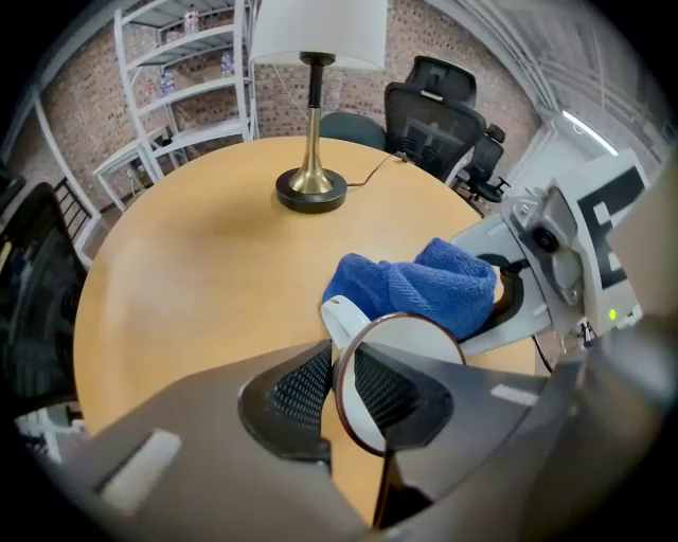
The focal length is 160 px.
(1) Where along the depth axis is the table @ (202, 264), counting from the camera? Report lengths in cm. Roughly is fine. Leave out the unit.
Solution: 18
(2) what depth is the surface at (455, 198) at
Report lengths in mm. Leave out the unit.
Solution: 389
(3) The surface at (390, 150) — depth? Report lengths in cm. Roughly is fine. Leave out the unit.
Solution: 79
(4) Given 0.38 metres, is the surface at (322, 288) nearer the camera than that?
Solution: Yes.
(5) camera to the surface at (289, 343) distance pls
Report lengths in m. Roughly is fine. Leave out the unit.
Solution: 0.15
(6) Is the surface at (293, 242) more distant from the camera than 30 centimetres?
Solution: No.
